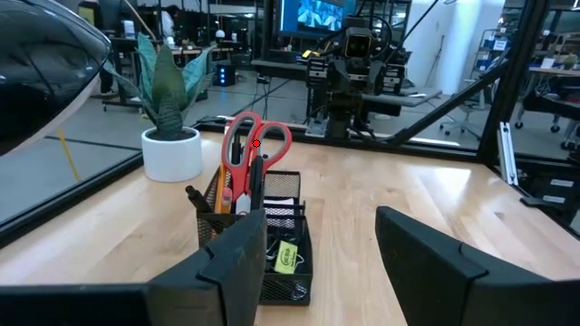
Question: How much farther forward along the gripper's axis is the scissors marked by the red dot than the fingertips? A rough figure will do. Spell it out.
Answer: two hundred two millimetres

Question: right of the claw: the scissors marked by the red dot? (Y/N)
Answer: N

